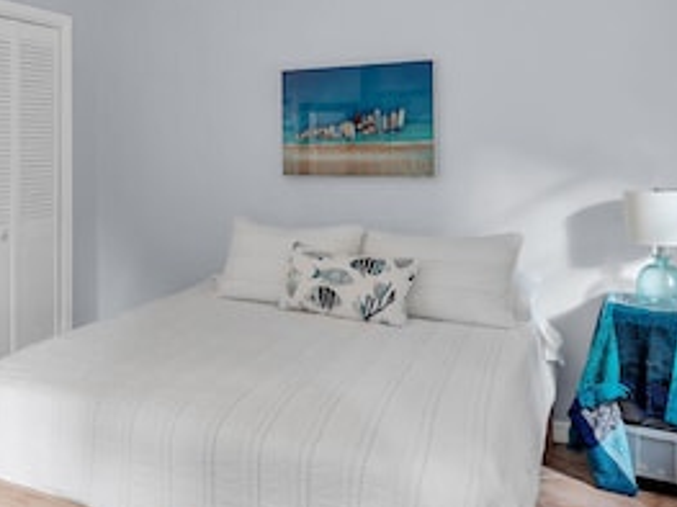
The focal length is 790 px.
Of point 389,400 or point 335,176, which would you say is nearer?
point 389,400

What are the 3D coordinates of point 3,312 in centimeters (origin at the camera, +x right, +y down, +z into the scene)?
(-170, 32, 383)

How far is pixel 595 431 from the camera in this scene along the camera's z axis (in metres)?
3.31

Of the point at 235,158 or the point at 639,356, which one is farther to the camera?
the point at 235,158

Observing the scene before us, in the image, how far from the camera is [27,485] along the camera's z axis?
2192 millimetres

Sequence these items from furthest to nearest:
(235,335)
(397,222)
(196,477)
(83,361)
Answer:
(397,222), (235,335), (83,361), (196,477)

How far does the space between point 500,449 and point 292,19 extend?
2459 mm

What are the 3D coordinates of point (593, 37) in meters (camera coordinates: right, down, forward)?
(1.01, -0.90, 3.46)

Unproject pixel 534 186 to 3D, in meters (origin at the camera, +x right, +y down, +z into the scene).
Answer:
(0.79, -0.30, 3.60)

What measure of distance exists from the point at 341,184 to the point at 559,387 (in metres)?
1.26

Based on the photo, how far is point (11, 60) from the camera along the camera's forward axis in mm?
3700

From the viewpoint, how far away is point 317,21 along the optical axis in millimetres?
3818

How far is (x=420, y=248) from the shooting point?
342 centimetres

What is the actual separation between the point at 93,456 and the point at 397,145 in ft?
7.06

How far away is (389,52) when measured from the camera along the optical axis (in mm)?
3731

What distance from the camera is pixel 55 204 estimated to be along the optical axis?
162 inches

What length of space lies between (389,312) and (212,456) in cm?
130

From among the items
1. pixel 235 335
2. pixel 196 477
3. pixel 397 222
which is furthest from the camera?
pixel 397 222

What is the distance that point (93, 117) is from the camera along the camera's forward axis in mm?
4293

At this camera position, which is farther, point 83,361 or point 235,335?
point 235,335

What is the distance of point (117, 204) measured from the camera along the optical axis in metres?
4.34

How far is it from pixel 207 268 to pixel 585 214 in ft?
5.97

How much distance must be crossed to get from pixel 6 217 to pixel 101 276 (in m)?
0.78
